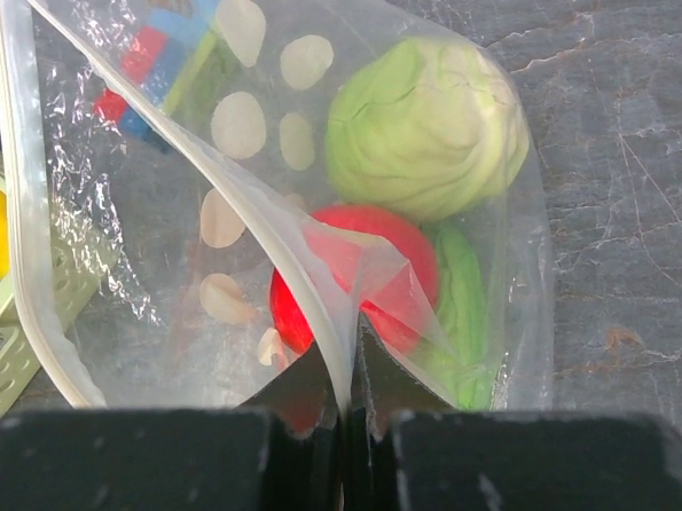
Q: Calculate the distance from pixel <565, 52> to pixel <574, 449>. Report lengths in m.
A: 0.330 m
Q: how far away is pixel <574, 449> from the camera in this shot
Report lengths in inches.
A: 1.2 in
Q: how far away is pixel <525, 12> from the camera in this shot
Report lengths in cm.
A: 31.1 cm
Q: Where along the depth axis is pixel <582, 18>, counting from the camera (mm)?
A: 305 mm
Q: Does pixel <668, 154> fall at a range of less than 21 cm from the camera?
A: no
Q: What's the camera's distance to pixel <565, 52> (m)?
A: 0.304 m
